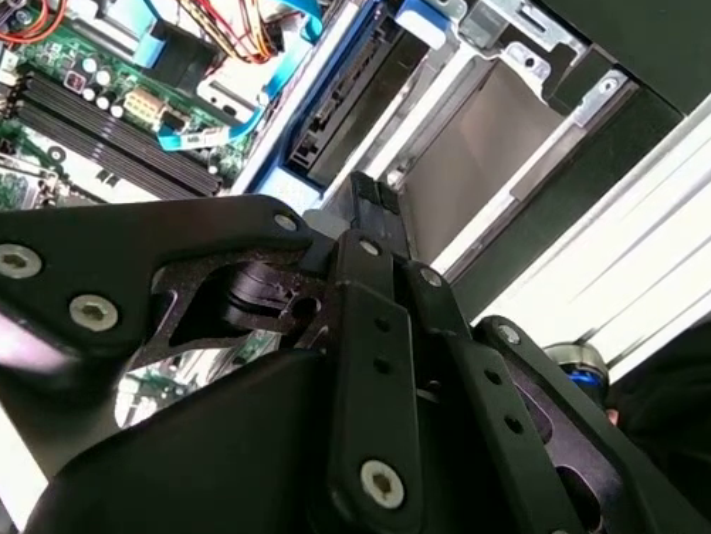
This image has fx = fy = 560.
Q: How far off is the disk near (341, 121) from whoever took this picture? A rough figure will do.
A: The disk near (341, 121) sits about 20 centimetres away.
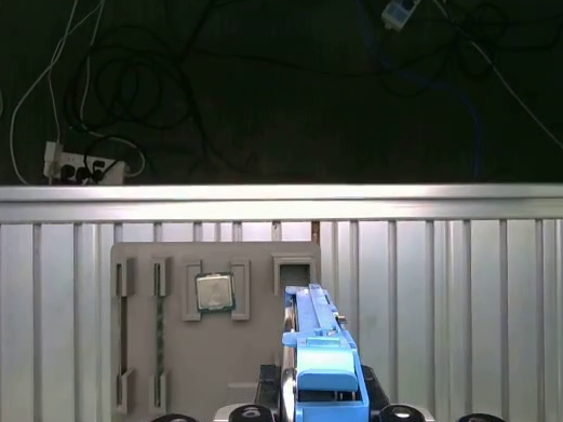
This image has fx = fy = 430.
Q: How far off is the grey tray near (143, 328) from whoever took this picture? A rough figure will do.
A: The grey tray near (143, 328) sits about 42 centimetres away.
